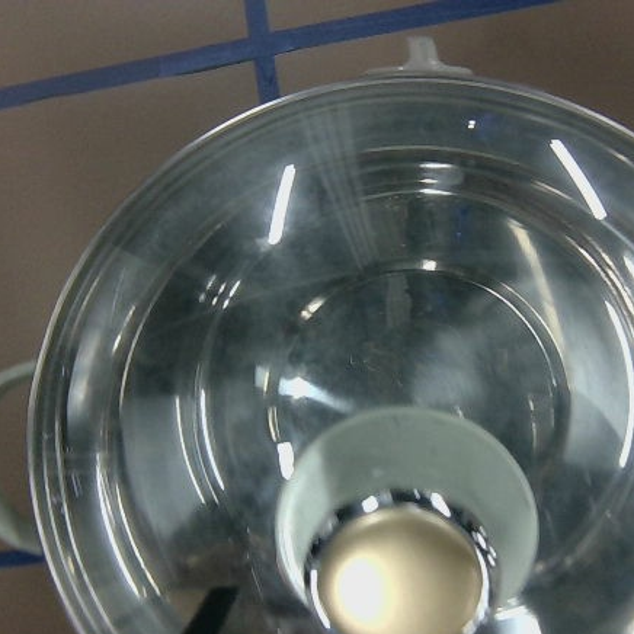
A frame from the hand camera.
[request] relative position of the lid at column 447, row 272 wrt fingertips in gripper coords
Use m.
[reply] Right by 0.010 meters / up by 0.079 meters / forward by 0.130 meters.
